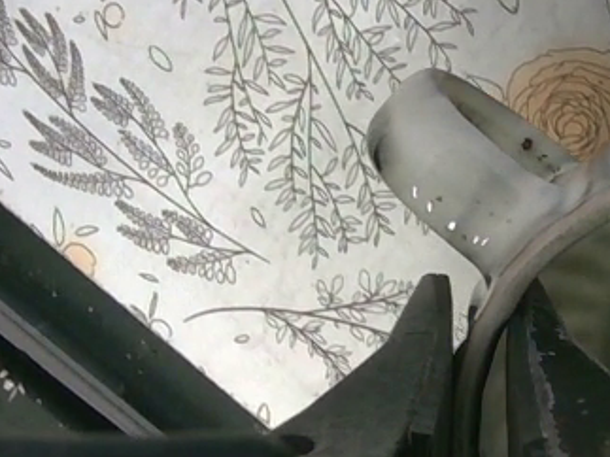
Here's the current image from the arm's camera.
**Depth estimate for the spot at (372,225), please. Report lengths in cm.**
20.8 cm, roughly.

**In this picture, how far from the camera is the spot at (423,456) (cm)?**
About 7.2 cm.

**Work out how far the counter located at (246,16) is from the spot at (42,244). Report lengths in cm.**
My estimate is 9.1 cm.

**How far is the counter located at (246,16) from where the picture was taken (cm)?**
The camera is 20.9 cm from the counter located at (246,16).

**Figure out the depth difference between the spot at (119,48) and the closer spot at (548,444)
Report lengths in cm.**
15.0 cm farther.

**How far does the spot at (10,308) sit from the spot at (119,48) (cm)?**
Somewhere around 8.7 cm.

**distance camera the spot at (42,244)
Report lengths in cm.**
Its depth is about 25.1 cm.

